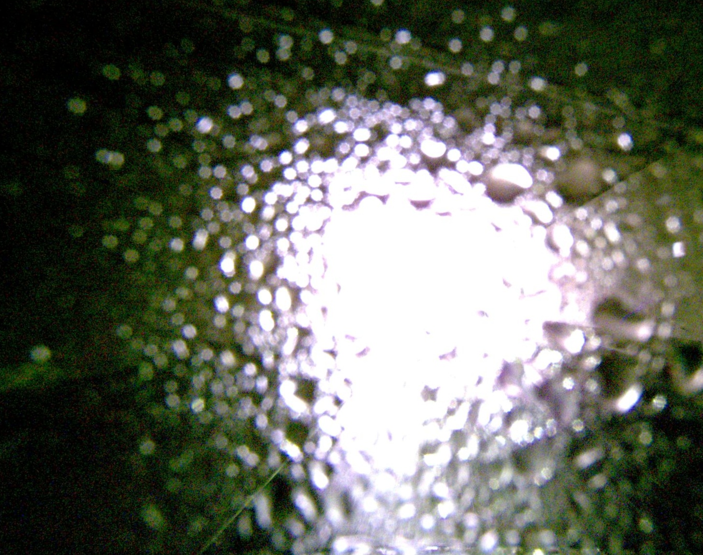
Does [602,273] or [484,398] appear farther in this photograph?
[602,273]

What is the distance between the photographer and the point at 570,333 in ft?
62.7

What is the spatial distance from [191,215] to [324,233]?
14738mm

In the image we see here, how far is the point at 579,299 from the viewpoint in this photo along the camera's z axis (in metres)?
23.3

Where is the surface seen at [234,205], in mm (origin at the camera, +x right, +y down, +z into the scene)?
(-3611, -2276, 16238)

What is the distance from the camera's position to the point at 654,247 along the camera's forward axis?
14.8 m

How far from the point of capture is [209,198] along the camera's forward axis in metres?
14.6

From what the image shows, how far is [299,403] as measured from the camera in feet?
25.0

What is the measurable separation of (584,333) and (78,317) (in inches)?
690

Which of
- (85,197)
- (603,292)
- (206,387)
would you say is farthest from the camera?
(603,292)

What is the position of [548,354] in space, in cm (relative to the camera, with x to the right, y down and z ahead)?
(571, 223, 1291)

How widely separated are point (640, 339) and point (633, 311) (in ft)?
7.03

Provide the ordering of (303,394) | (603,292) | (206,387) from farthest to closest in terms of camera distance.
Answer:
(603,292), (206,387), (303,394)

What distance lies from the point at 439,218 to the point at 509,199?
5807 millimetres

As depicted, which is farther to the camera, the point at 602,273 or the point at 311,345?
the point at 602,273

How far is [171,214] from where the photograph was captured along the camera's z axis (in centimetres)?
1261

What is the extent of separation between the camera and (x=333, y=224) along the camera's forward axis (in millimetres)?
28853

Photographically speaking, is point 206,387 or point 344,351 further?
point 344,351

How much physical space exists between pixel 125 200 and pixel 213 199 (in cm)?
399

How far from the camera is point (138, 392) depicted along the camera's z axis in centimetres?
874

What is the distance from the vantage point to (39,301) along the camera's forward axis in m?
8.78

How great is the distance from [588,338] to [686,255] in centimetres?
463

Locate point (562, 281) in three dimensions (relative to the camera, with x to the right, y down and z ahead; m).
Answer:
(12.66, 0.16, 26.83)
